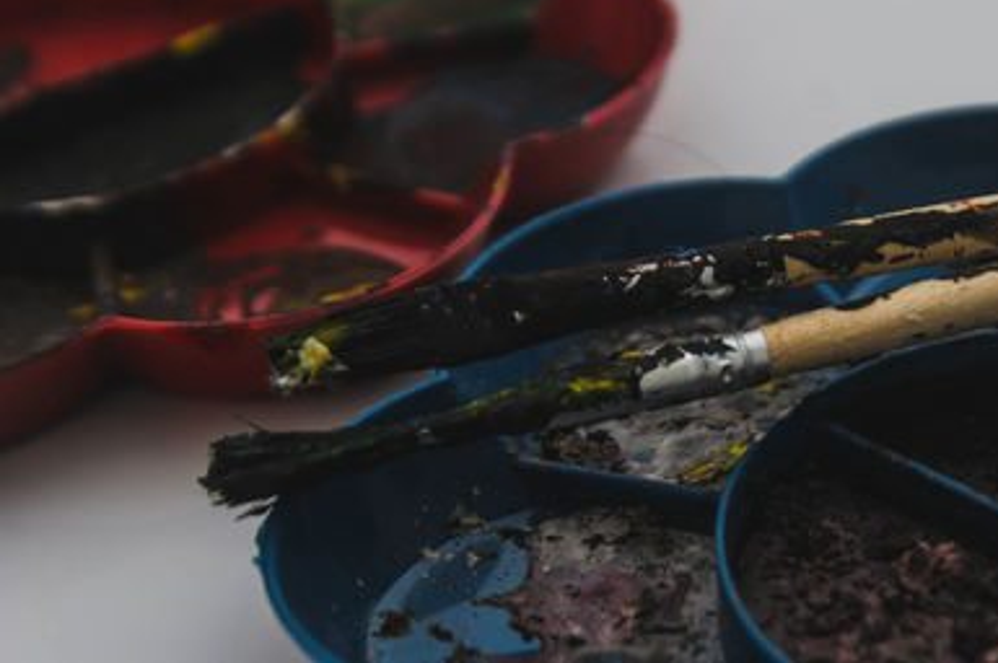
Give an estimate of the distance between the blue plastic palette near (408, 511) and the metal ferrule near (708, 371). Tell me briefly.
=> Somewhere around 0.045m.
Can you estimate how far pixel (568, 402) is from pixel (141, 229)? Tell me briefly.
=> Looks like 0.101m.
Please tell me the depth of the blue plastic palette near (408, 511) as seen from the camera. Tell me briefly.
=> About 0.250m from the camera.
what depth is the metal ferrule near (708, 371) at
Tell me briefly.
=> It's about 0.233m away.
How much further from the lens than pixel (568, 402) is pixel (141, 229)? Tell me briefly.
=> 0.072m behind.
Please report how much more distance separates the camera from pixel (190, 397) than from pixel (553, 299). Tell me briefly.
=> Close to 0.049m.
